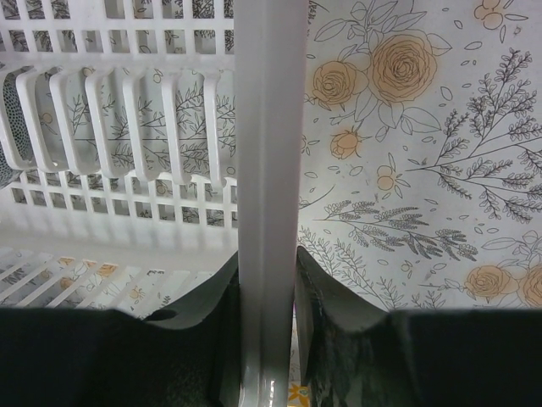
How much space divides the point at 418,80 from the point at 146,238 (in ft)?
0.79

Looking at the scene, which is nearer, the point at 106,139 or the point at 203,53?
the point at 203,53

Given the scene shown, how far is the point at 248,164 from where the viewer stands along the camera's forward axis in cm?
8.6

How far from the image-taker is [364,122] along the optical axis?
21.6 centimetres

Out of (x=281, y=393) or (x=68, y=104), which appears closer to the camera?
(x=281, y=393)

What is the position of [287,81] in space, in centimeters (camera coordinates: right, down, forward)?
(0.3, -3.0, 7.9)

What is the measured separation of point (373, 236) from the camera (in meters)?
0.24

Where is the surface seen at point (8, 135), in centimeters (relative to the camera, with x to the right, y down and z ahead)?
(-19.1, -5.2, 23.5)

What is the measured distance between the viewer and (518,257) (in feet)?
0.74

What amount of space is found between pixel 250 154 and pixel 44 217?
0.948 ft

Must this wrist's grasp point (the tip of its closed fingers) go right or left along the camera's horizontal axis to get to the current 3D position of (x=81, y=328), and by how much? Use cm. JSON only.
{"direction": "left", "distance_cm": 1.9}

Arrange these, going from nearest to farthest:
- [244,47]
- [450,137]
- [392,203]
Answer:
[244,47] < [450,137] < [392,203]

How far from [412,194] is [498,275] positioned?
3.45 inches

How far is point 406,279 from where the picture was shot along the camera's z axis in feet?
0.82

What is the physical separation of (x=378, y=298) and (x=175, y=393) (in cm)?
23.3

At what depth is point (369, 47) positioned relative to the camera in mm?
201

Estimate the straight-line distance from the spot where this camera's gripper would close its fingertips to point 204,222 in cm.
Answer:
13.1

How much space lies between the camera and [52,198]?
11.17 inches

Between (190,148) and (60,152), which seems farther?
(60,152)

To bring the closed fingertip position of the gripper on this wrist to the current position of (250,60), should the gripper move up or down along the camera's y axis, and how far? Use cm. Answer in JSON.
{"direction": "up", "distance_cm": 5.3}

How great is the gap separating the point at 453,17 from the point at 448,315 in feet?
0.69

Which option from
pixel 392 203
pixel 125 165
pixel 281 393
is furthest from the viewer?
pixel 125 165

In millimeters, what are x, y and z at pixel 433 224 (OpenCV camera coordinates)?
(111, 12, 231)

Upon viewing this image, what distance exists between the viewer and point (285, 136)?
84mm

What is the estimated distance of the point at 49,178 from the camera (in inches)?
10.86

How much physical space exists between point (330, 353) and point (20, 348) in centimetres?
5.0

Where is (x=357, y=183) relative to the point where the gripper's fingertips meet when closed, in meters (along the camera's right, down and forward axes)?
(0.059, -0.035, 0.082)
